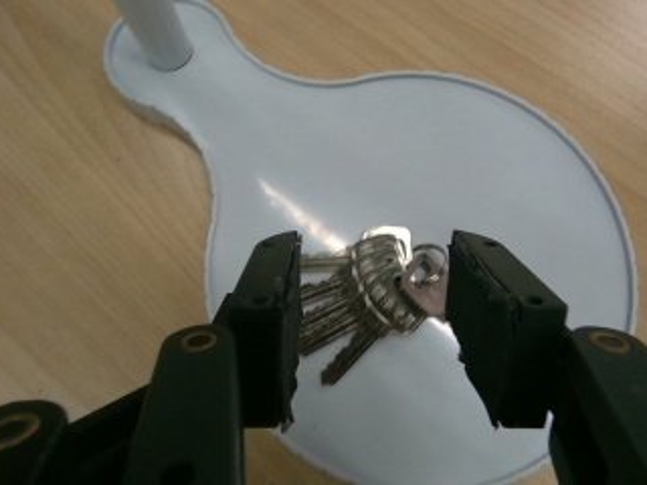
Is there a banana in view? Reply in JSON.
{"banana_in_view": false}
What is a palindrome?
A palindrome is a word or phrase that reads the same forwards and backwards, such as "level".
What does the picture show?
A black two-fingered gripper is poised over a bunch of metal keys on a smooth, pale surface with a raised rim, set on light wood.
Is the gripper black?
Yes, it's black.
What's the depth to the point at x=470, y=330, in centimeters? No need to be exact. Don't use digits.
nine centimetres
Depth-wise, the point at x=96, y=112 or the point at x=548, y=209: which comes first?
the point at x=548, y=209
